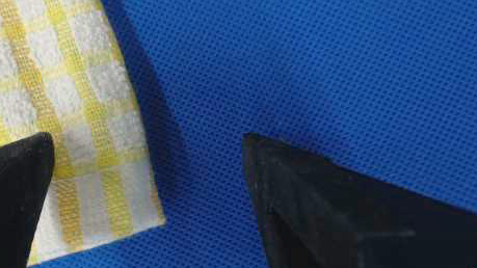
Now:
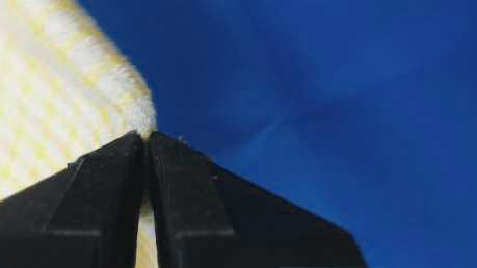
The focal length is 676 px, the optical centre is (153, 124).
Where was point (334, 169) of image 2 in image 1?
out of view
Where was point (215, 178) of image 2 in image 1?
on the gripper
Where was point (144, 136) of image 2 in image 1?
on the gripper
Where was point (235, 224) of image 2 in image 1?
on the gripper
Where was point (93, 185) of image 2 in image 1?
on the gripper
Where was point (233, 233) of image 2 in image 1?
on the gripper
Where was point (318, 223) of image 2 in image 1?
on the gripper
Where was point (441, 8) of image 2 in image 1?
out of view
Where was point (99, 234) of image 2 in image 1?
on the gripper
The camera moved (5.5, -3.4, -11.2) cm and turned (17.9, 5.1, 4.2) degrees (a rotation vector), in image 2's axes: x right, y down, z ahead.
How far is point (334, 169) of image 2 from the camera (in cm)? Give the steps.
In image 1: out of view, so can't triangulate
Estimated depth ≈ 29.4 cm
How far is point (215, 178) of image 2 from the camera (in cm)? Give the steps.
In image 1: it moves with the camera, so can't triangulate
Estimated depth ≈ 11.3 cm
